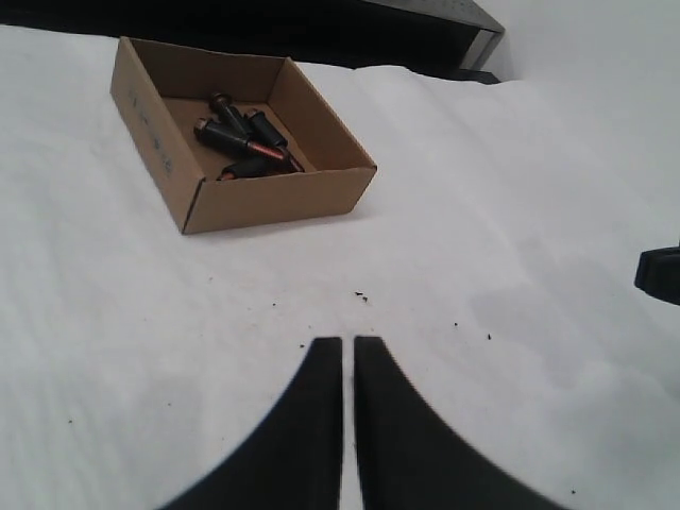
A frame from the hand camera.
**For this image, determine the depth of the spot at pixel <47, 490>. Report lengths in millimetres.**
approximately 217 millimetres

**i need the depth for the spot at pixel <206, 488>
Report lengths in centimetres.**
approximately 6.5 centimetres

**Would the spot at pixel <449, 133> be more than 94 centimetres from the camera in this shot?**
no

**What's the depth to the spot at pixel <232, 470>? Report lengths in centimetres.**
approximately 6.9 centimetres

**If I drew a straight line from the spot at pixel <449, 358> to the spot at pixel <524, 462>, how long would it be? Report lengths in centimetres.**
approximately 7.7 centimetres

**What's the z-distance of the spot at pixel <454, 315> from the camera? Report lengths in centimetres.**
approximately 40.4 centimetres

